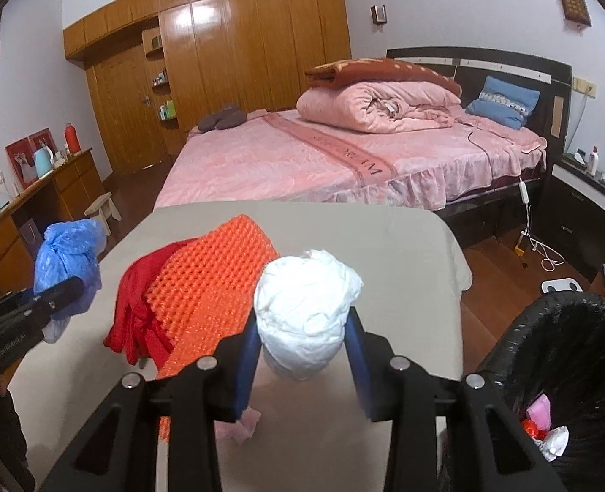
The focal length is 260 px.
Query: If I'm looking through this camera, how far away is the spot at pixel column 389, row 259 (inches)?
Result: 11.8 inches
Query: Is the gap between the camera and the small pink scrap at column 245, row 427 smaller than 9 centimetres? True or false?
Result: False
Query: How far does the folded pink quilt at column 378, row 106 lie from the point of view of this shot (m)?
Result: 0.945 metres
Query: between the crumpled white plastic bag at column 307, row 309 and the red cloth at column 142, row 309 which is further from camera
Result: The red cloth
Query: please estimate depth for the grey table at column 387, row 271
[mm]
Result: 285 millimetres
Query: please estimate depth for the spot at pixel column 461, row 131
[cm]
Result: 101.2 centimetres
